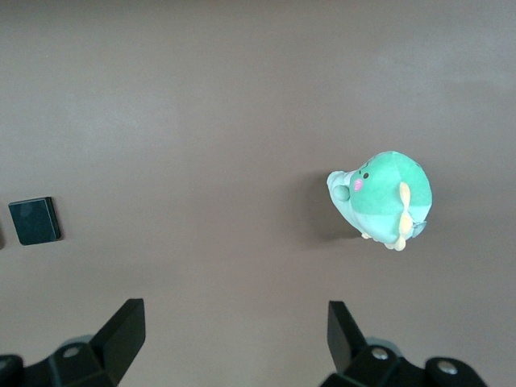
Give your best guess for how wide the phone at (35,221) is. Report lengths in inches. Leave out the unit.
3.1
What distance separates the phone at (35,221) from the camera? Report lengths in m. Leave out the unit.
0.580
